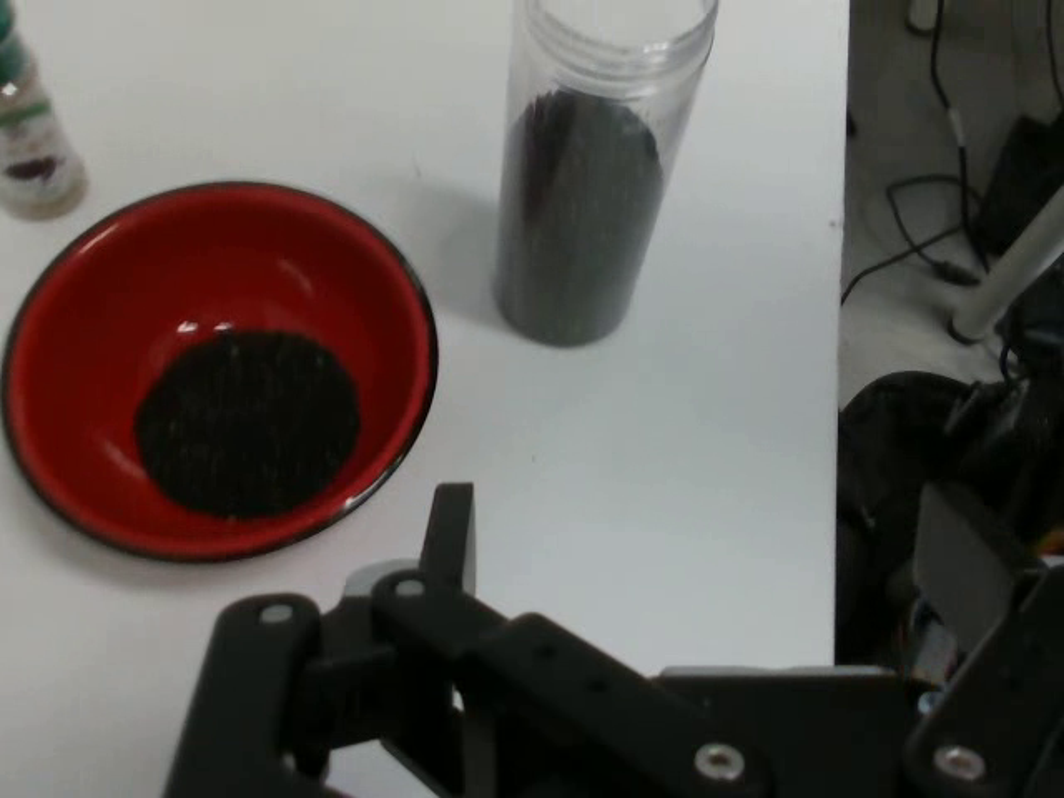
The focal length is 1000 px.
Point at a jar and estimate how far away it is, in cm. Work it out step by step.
Location: (572, 216)
Edge pixels: (502, 163), (668, 176)
Span in the image = √((668 − 502)² + (176 − 163)²) = 167 px
True span ≈ 6.0 cm
Depth = focal length × true span ÷ span in the image = 1000 × 6.0 ÷ 167 = 35.9 cm
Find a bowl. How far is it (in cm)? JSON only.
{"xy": [100, 300], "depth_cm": 39.3}
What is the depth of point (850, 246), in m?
1.143
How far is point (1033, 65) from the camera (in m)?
1.277
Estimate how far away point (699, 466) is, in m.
0.425
